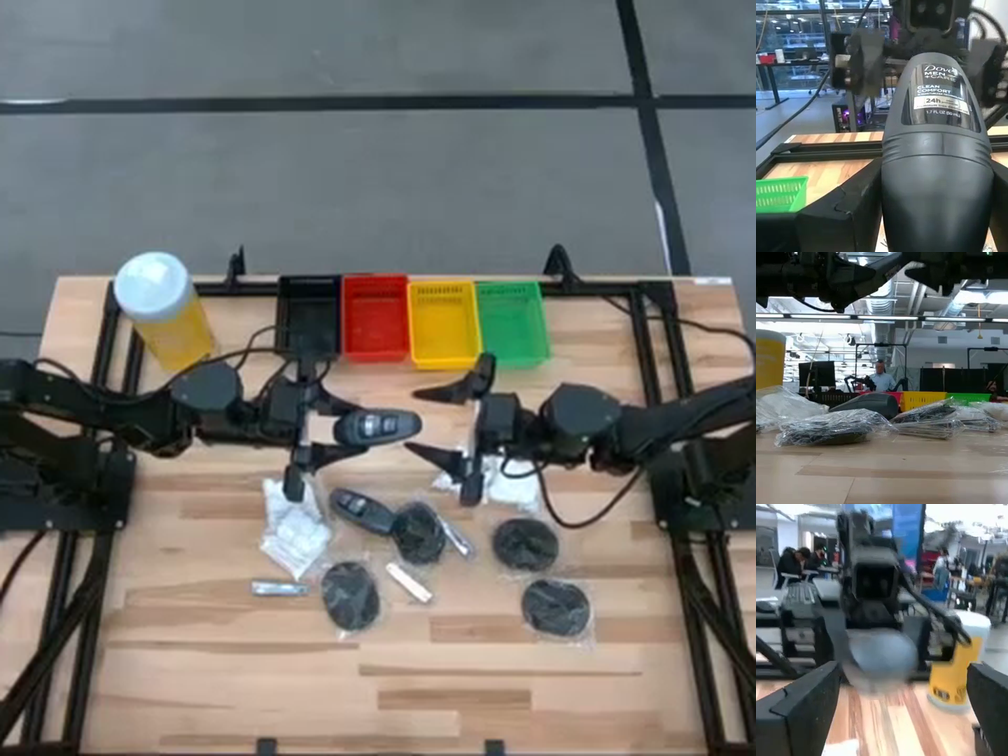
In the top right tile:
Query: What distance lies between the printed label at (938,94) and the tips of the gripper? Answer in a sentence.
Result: The Euclidean distance from the gripper fingertips to the printed label at (938,94) is 36 mm.
